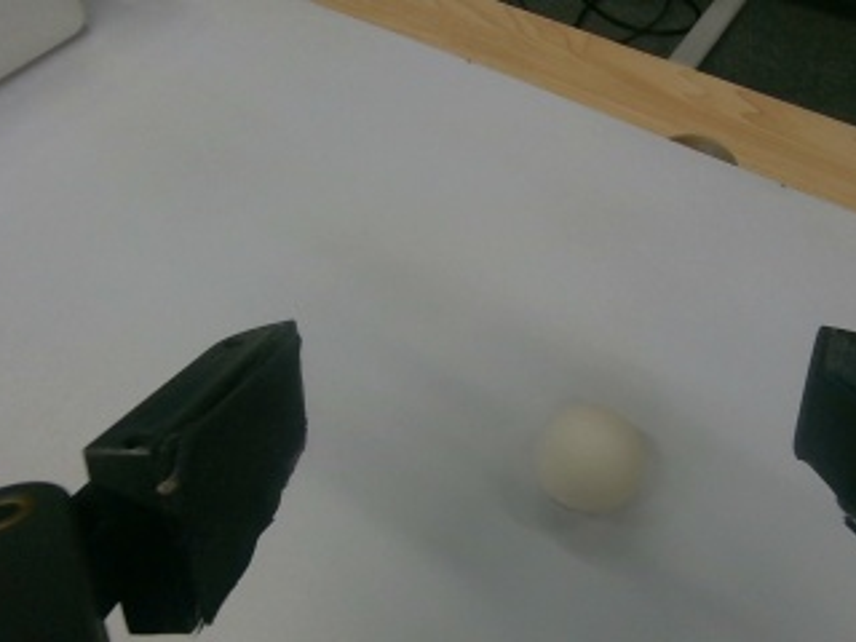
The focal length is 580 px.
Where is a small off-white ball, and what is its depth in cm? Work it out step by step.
Location: (589, 456)
Endpoints: (570, 507), (616, 414)
Apparent size = sqrt((616 - 570)^2 + (507 - 414)^2) = 104 px
Real size ≈ 3.6 cm
Distance from the camera = focal length * real size / apparent size = 580 * 3.6 / 104 = 20.1 cm
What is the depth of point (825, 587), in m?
0.207
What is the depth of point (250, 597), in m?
0.204
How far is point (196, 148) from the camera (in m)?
0.318
